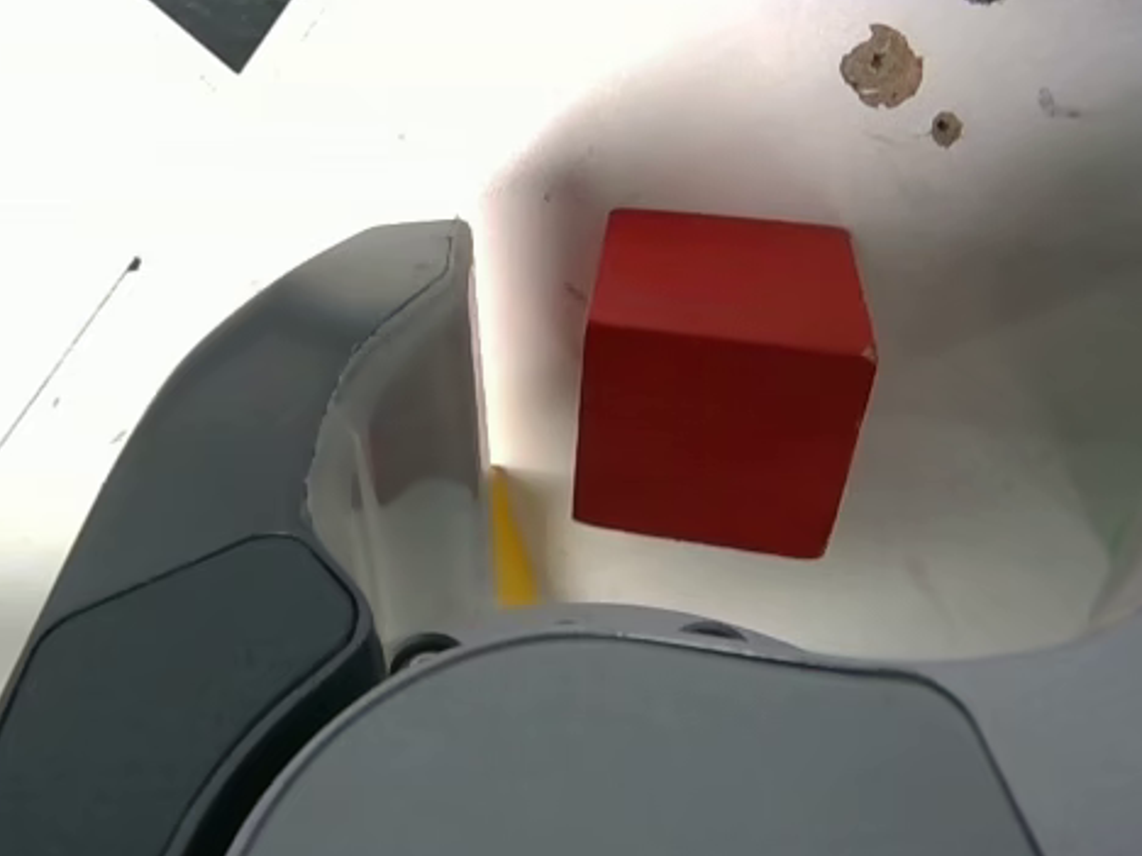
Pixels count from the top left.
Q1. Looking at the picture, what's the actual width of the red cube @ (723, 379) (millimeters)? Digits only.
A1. 40

